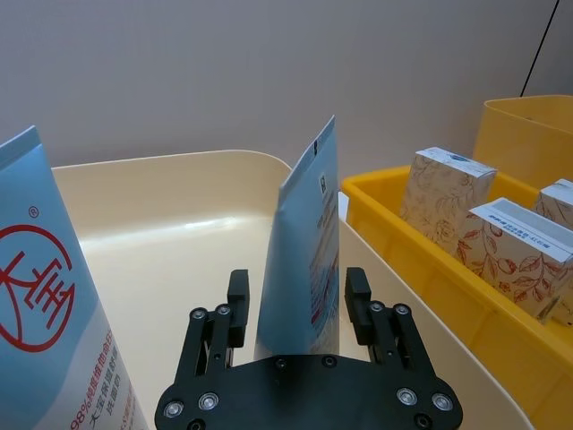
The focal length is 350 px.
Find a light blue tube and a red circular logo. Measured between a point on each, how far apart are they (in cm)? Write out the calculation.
Light blue tube: at (299, 300), depth: about 12.4 cm
Red circular logo: at (37, 288), depth: about 10.6 cm
Gap across the image: about 8.1 cm
Depth gap = 12.4 - 10.6 = 1.8 cm
Total distance = sqrt(gap across the image^2 + depth gap^2) = sqrt(8.1^2 + 1.8^2) = 8.3 cm
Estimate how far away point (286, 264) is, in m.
0.117
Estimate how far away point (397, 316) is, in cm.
15.2
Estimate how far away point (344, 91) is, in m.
0.402
